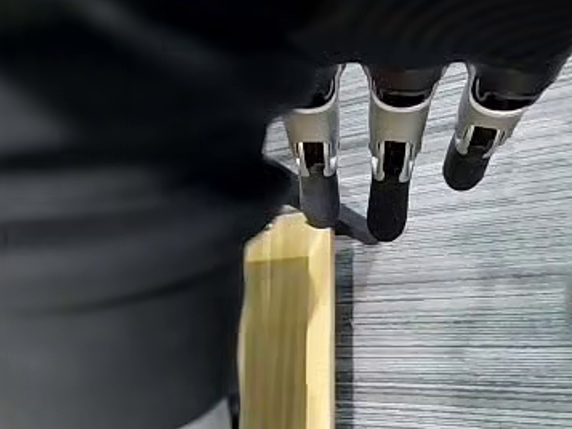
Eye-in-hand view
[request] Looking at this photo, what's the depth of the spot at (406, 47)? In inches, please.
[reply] 3
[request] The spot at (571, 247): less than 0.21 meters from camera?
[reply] No.
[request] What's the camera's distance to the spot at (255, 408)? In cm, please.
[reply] 58
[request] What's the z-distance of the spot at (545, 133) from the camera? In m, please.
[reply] 0.56
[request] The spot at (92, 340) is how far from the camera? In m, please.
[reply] 0.06
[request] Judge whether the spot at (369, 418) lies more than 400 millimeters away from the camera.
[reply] Yes.
